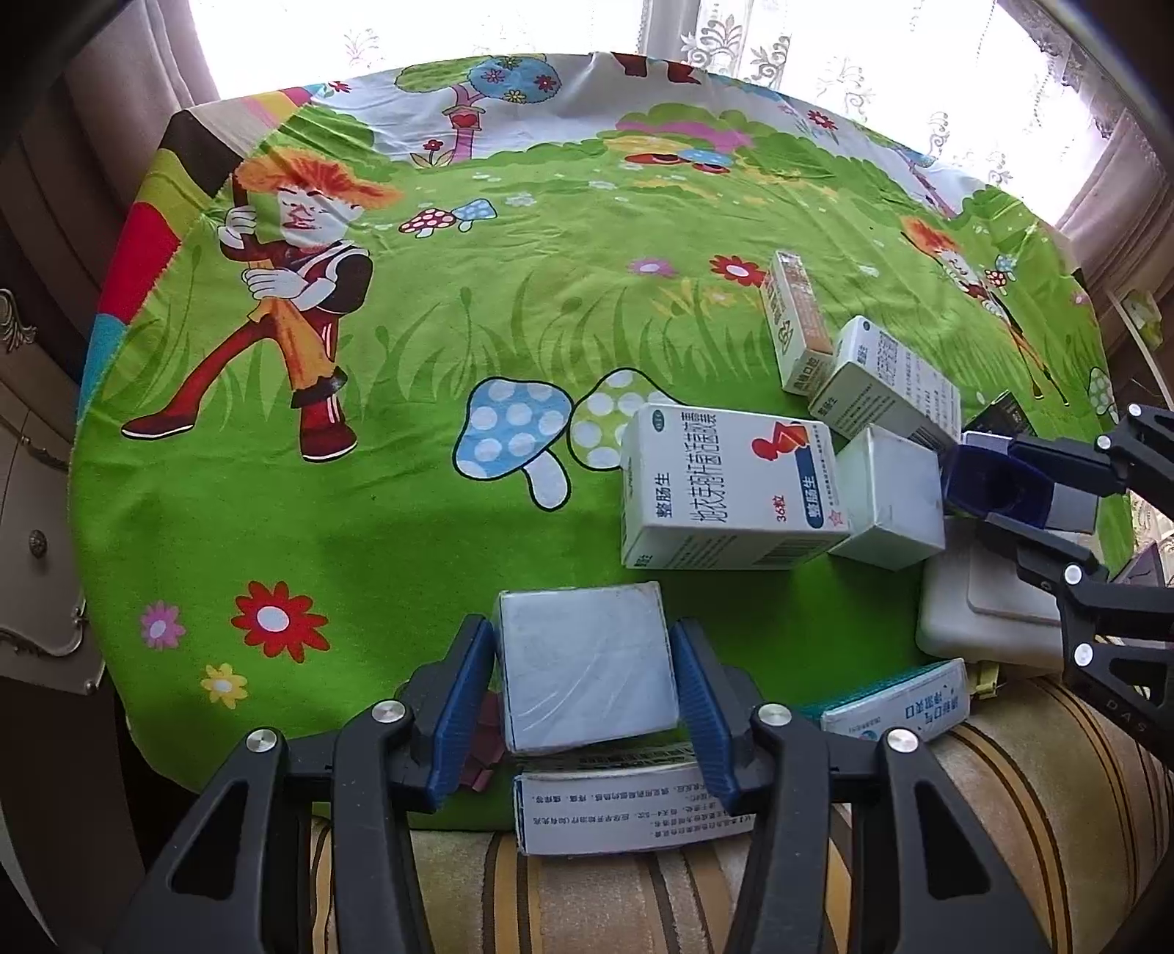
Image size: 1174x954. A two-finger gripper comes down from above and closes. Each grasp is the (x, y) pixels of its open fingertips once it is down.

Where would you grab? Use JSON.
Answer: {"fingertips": [[620, 422], [640, 605]]}

